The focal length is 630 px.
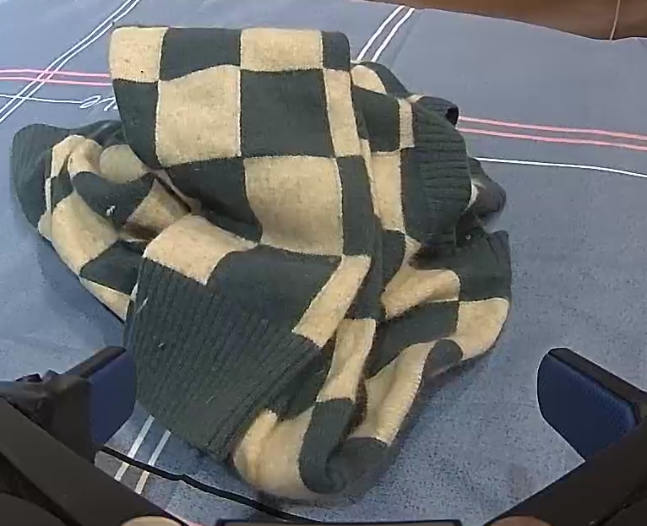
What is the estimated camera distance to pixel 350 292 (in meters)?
0.294

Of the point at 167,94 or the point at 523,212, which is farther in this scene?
the point at 523,212

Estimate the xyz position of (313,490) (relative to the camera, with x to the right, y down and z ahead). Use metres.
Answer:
(-0.004, 0.090, 0.239)

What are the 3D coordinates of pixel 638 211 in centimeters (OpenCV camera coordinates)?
(20.7, -3.0, 37.6)

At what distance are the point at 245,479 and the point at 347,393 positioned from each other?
2.35 inches

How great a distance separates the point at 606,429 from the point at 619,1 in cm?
117.5

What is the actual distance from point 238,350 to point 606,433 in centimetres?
21.0

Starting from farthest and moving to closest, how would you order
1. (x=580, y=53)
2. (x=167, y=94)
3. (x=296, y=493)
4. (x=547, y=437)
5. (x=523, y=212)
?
1. (x=580, y=53)
2. (x=523, y=212)
3. (x=167, y=94)
4. (x=547, y=437)
5. (x=296, y=493)

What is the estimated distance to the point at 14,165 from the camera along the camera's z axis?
453 mm

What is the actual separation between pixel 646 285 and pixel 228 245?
23.9 cm

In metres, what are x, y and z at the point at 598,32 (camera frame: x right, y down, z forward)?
(0.538, -0.442, 1.086)

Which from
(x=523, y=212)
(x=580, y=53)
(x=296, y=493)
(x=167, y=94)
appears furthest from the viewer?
(x=580, y=53)

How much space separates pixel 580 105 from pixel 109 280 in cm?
37.2

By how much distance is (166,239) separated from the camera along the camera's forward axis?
1.029 feet

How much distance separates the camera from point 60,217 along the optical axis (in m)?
0.364

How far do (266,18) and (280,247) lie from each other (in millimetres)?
358

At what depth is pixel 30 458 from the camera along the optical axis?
70 mm

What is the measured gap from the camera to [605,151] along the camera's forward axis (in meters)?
0.417

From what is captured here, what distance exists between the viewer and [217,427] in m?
0.266

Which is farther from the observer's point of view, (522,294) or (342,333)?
(522,294)

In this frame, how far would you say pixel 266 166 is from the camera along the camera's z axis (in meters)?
0.313

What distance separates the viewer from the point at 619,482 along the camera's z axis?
2.58 inches
